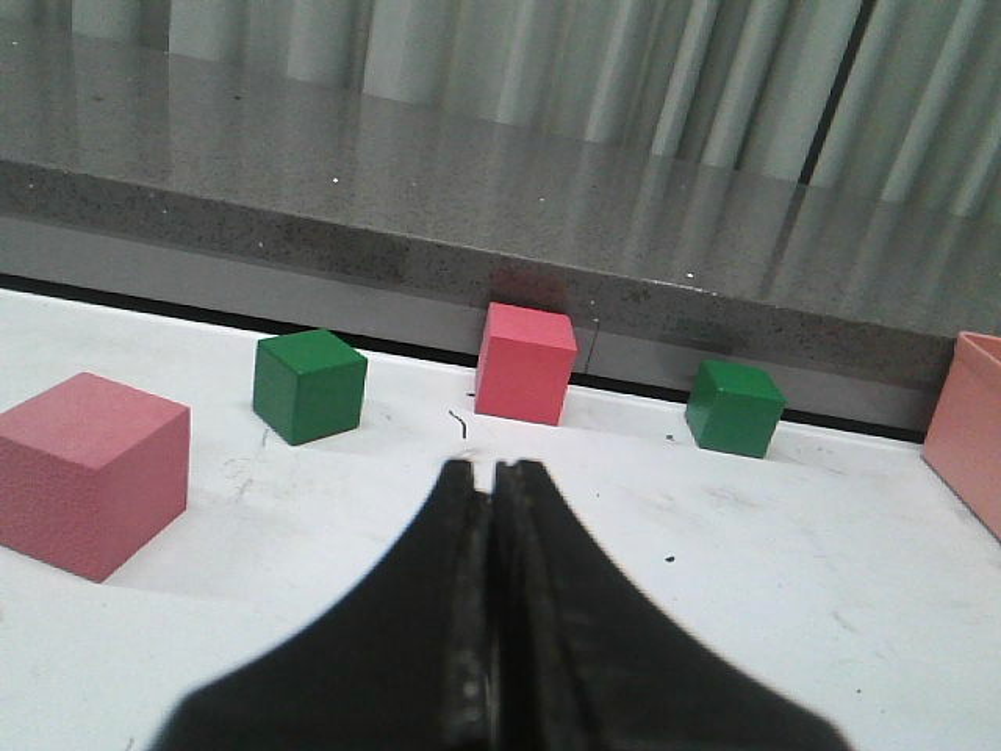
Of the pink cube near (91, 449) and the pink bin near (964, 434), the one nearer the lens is the pink cube.
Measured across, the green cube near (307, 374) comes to 6.5cm.
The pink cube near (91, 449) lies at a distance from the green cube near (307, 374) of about 13.4cm.
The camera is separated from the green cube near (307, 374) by 43.5cm.
